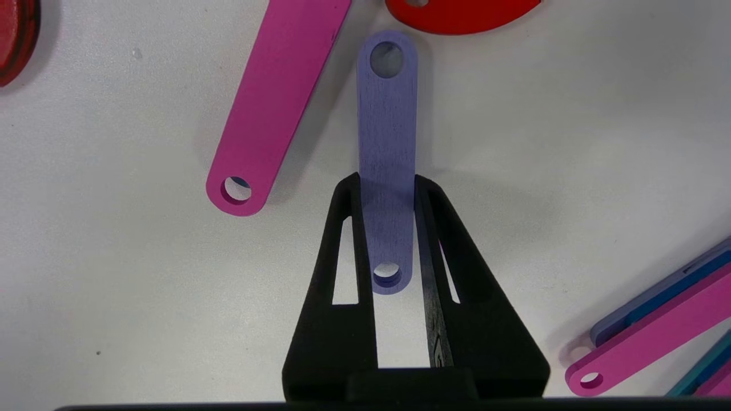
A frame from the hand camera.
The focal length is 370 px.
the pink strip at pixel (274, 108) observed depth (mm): 111
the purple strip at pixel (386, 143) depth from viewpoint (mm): 111
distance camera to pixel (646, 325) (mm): 142
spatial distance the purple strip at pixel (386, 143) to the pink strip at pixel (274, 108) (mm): 35
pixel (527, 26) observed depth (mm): 111
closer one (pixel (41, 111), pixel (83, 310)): pixel (41, 111)
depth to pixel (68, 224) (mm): 134
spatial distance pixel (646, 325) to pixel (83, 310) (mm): 224
